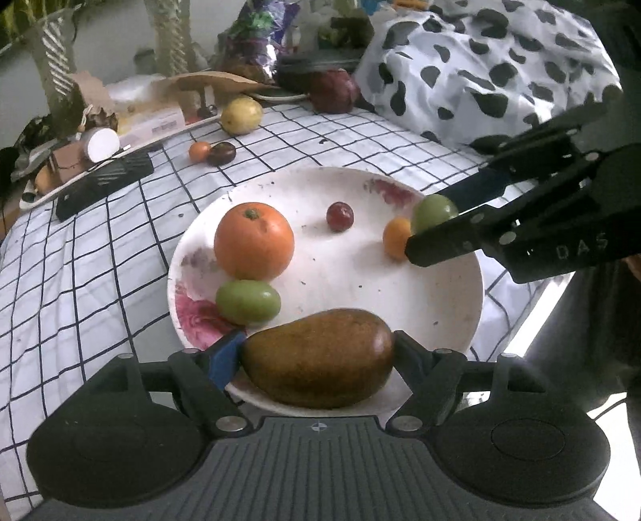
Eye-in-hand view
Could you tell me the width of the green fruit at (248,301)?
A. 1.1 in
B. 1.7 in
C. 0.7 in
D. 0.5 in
A
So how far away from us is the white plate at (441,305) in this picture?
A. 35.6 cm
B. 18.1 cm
B
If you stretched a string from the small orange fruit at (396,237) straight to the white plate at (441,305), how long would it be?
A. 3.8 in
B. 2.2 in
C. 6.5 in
B
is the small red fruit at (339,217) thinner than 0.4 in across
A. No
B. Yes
A
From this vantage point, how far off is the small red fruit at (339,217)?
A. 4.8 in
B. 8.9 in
B
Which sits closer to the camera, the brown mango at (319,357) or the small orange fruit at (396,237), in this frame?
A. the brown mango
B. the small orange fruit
A
